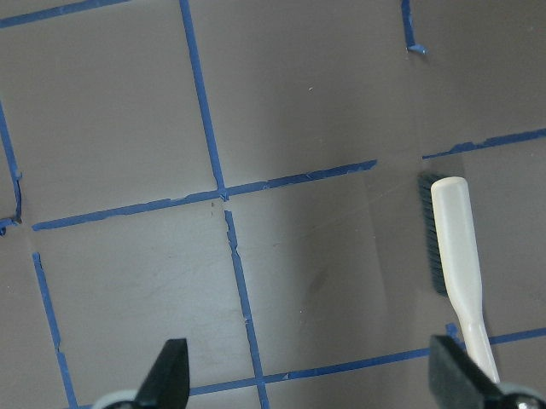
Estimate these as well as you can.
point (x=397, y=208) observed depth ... 0.466 meters.
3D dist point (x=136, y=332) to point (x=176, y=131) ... 0.252 meters.
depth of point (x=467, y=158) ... 0.458 meters.
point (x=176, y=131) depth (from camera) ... 0.461 meters.
